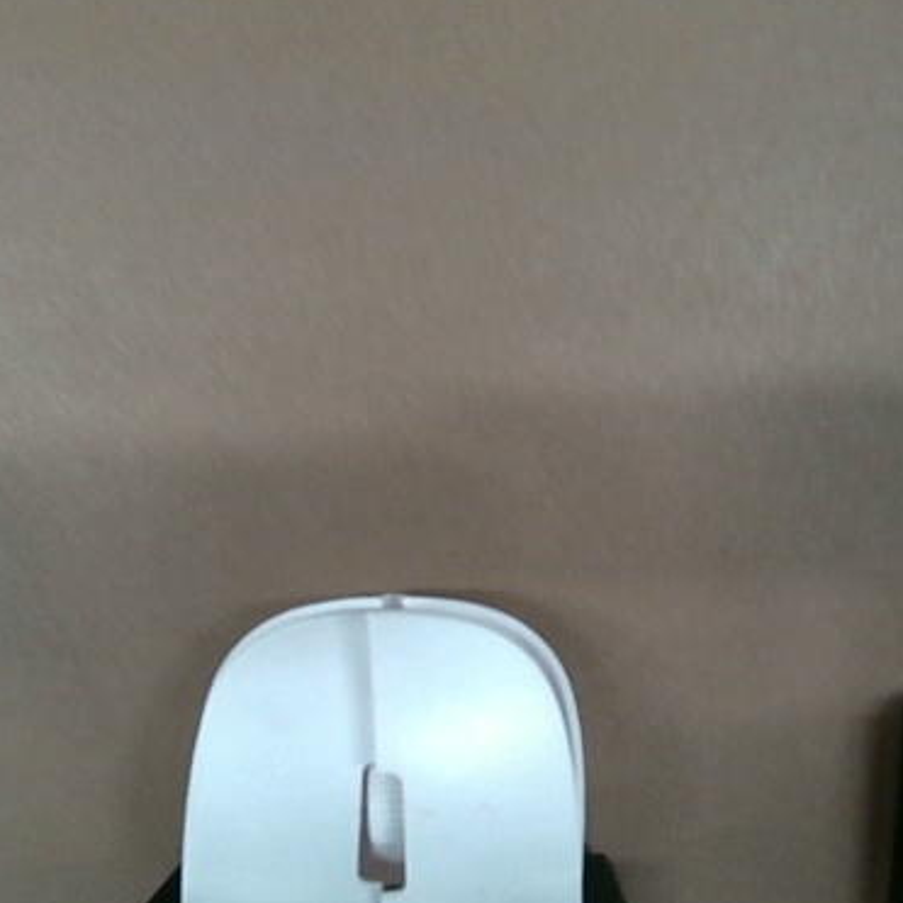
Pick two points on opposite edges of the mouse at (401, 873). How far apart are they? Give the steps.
Real span: about 6.0 cm
Opposite edges: (181, 873), (580, 873)
Span in pixels = 580 - 181 = 399 px
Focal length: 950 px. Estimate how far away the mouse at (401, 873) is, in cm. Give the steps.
Distance = focal length * real span / span in pixels = 950 * 6.0 / 399 = 14.3 cm
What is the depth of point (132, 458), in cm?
14.1
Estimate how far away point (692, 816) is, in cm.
15.1
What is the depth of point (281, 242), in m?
0.136
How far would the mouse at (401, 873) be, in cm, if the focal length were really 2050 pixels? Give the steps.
Distance = focal length * real span / span in pixels = 2050 * 6.0 / 399 = 30.8 cm
